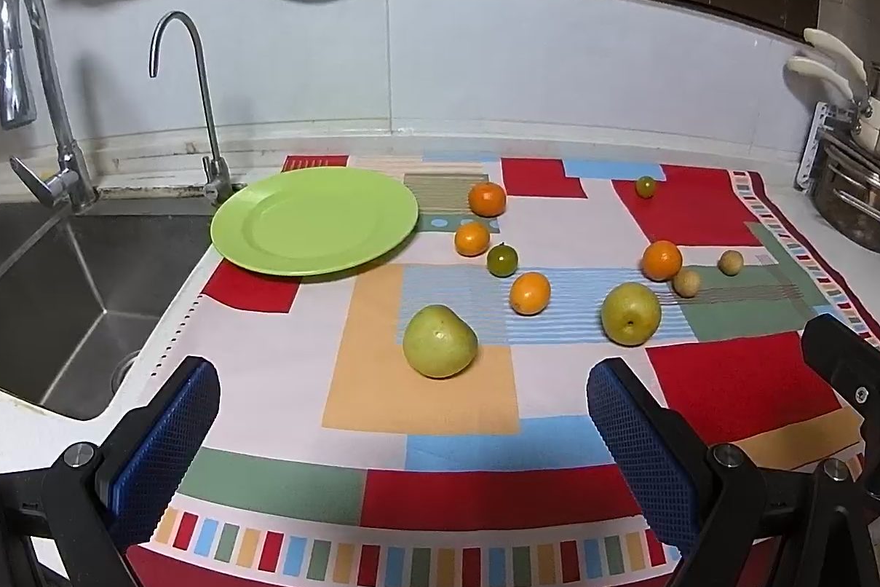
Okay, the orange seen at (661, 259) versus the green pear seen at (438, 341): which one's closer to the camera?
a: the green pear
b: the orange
a
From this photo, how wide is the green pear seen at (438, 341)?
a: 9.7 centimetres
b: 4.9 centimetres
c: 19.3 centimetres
b
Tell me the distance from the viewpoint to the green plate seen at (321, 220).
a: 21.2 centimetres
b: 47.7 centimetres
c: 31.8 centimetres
b
